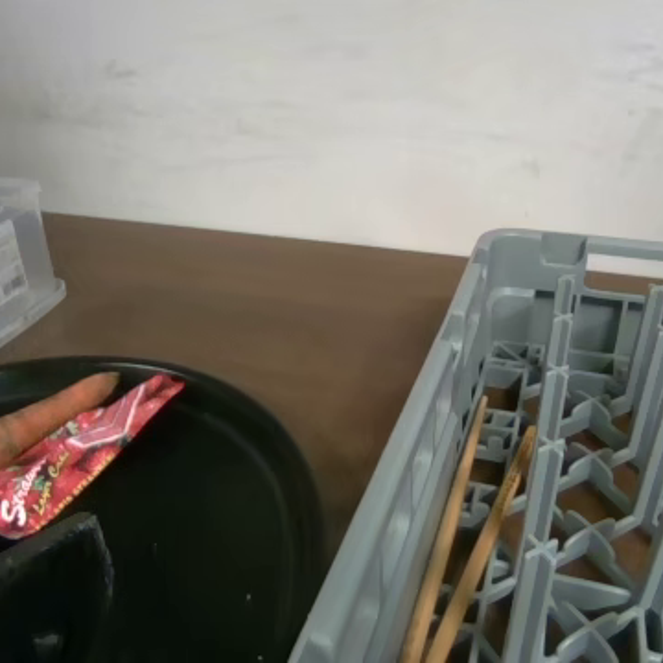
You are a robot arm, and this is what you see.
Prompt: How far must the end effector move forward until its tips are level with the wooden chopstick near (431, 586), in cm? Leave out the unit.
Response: 11.6

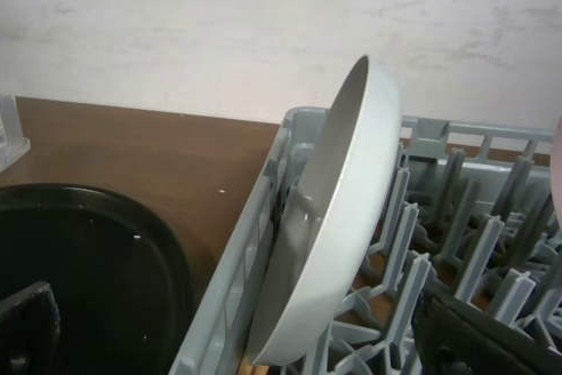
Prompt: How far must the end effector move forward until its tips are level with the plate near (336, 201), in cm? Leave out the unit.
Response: 5.4

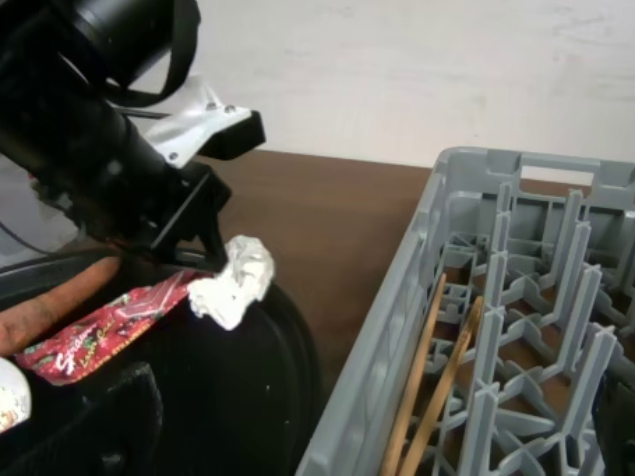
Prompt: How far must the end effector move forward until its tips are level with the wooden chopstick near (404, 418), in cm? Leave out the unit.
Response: 11.5

